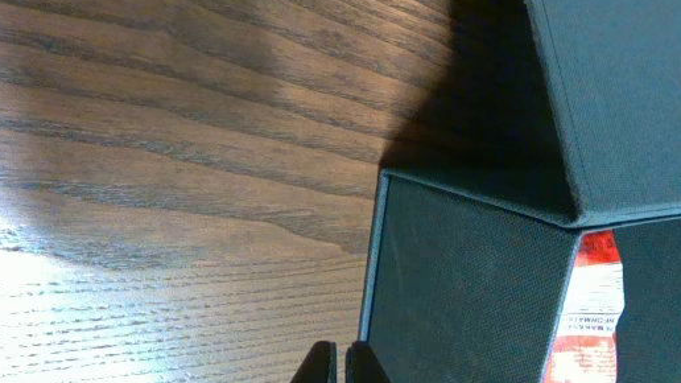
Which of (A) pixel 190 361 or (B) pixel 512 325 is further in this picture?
(A) pixel 190 361

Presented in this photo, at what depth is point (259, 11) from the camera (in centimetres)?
13.3

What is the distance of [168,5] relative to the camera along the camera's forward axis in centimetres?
12.0

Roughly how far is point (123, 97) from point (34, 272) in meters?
0.06

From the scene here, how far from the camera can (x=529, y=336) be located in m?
0.12

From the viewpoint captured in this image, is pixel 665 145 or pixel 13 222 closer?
pixel 13 222

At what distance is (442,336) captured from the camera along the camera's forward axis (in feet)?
0.49

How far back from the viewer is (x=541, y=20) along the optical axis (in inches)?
4.58

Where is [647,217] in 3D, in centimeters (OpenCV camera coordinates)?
(9.0, 0.8, 12.4)

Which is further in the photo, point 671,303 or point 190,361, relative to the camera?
point 671,303

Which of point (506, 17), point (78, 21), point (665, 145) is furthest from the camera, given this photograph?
point (506, 17)

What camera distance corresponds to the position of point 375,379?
0.236ft

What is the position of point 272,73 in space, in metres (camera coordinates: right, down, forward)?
(-0.022, -0.038, 0.140)

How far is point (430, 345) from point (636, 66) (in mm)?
115

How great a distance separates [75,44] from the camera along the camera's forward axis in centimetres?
11.1

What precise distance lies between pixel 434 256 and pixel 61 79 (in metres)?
0.12

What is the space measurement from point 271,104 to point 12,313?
0.10m

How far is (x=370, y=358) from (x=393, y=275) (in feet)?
0.30

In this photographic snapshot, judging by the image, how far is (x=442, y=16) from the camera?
6.73 inches

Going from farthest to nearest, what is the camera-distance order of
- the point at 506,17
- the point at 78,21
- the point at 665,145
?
the point at 506,17 → the point at 665,145 → the point at 78,21

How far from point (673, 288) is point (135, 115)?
297mm

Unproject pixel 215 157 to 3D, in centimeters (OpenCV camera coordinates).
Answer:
(-4.0, -1.1, 13.7)

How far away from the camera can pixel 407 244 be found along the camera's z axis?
6.47 inches
